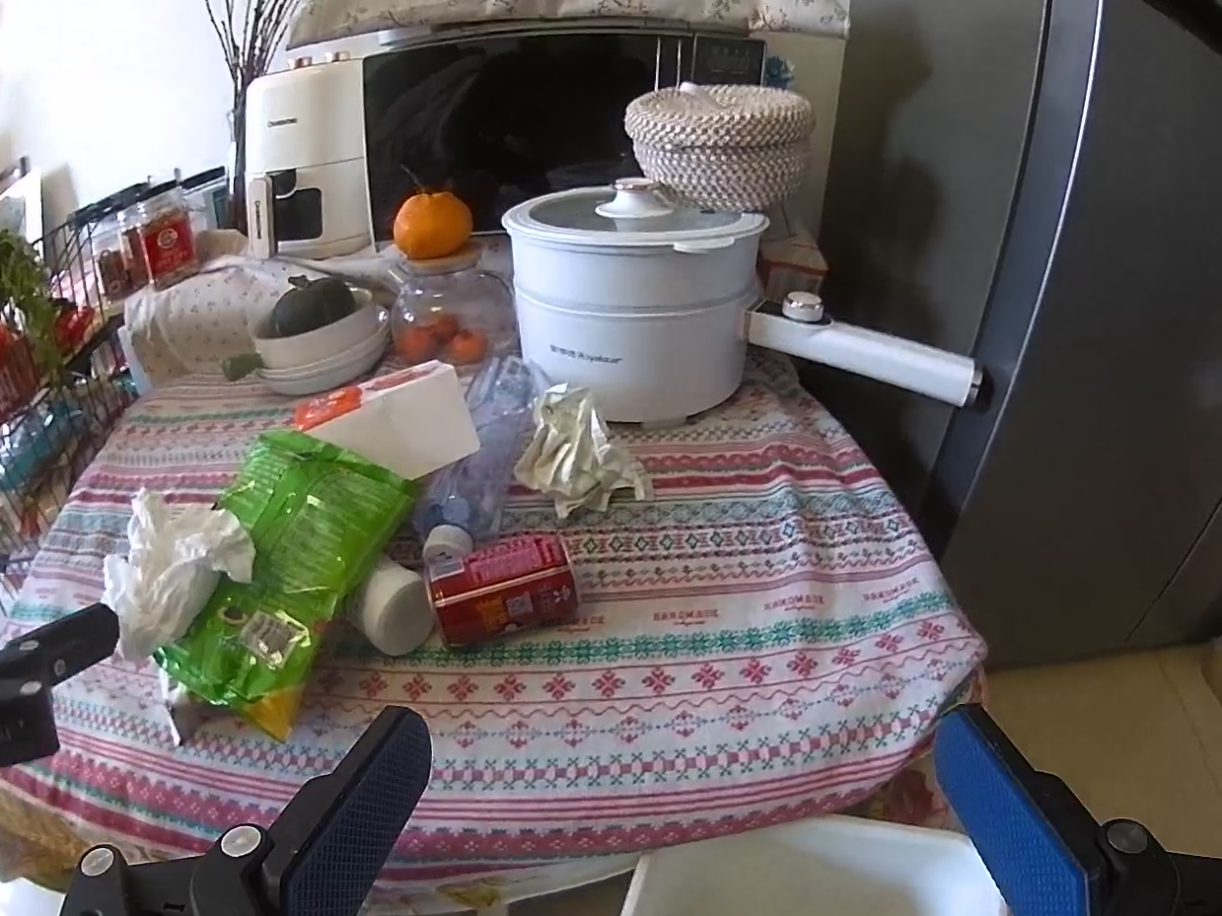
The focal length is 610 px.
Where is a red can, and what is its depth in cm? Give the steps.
Location: (513, 584)
Edges: (491, 546), (513, 630)
Size in pixels = √((513 − 491)² + (630 − 546)²) = 87 px
Physical size ≈ 4.8 cm
Depth = focal length × physical size ÷ size in pixels = 610 × 4.8 ÷ 87 = 33.7 cm
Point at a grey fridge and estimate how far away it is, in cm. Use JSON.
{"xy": [1083, 104], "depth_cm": 27.8}
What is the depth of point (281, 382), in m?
0.526
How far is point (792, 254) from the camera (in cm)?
75.1
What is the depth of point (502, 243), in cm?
57.7
